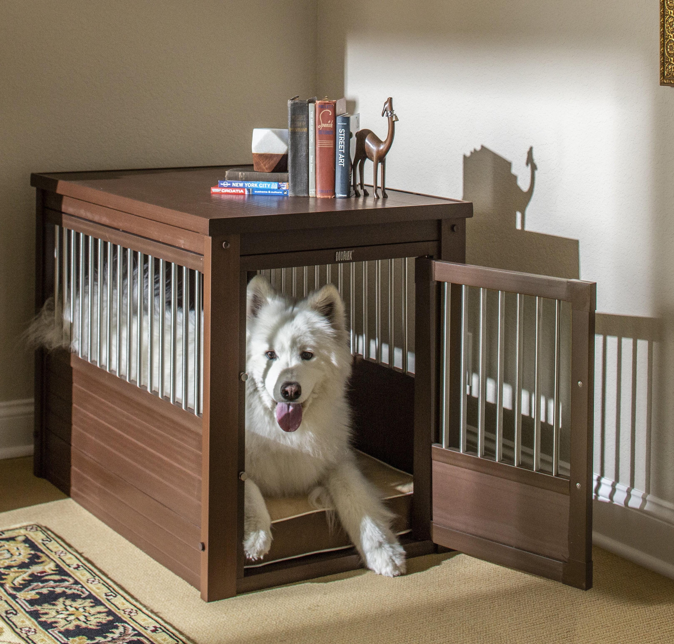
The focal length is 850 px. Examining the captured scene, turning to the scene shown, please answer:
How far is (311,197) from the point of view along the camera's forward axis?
1907 millimetres

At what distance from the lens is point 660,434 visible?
185 centimetres

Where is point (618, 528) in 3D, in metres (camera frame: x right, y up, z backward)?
(0.65, -0.48, -1.96)

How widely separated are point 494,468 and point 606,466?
1.27 ft

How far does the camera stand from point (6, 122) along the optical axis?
7.91 ft

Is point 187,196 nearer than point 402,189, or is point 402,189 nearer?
point 187,196

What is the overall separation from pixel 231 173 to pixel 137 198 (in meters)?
0.25

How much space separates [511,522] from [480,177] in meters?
0.92

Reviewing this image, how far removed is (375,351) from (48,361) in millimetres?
909

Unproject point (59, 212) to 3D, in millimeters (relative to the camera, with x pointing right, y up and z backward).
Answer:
(-723, 286, -2211)

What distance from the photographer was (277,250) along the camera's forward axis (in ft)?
5.48

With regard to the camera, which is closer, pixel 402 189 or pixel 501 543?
pixel 501 543

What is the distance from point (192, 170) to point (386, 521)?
1270mm

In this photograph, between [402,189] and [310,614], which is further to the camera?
[402,189]

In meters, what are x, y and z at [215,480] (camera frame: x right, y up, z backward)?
(-0.24, -0.31, -1.66)

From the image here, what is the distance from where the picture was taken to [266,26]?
9.16 feet

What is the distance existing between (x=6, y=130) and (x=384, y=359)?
126 cm

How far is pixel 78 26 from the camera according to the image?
2.48 metres

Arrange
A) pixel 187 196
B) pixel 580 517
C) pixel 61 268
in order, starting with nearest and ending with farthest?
1. pixel 580 517
2. pixel 187 196
3. pixel 61 268

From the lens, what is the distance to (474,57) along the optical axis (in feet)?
7.22

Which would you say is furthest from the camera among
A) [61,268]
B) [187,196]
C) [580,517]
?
[61,268]

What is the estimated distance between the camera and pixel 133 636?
157 cm

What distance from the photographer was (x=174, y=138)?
2.69 meters
